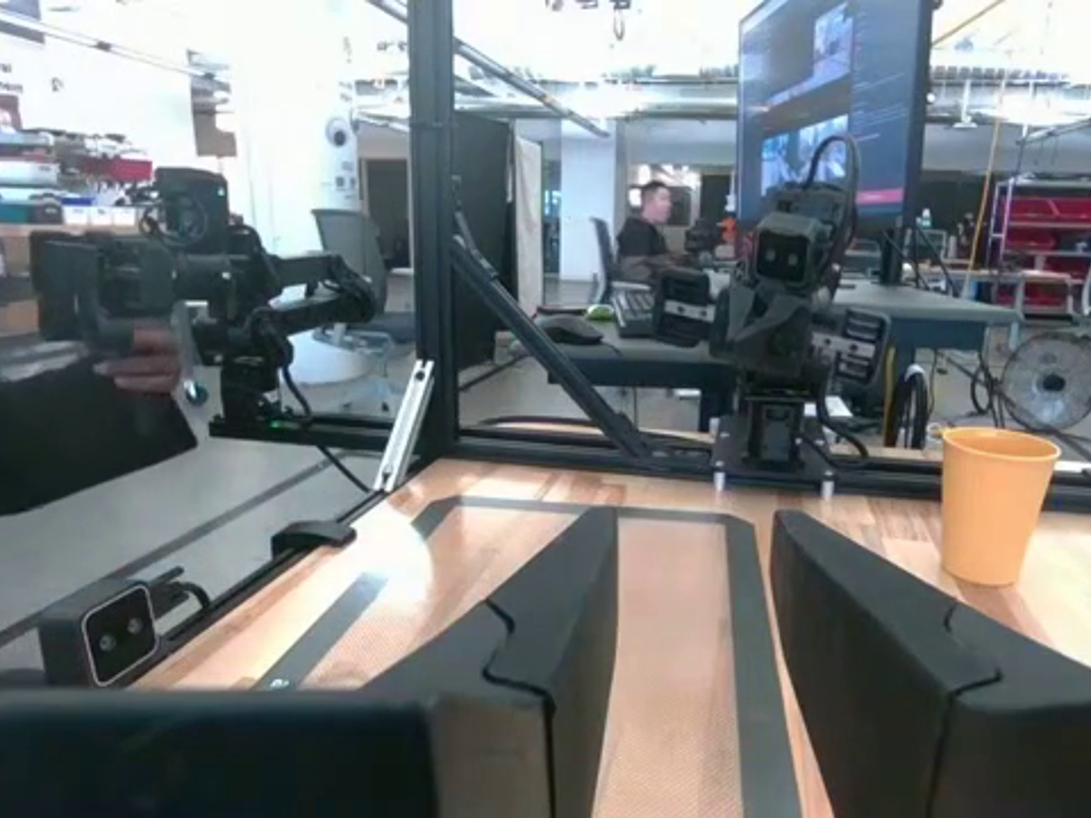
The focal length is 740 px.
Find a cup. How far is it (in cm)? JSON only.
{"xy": [996, 462], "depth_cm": 52.4}
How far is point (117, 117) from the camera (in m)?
3.647
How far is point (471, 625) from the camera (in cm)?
6.9
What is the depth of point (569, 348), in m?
1.118
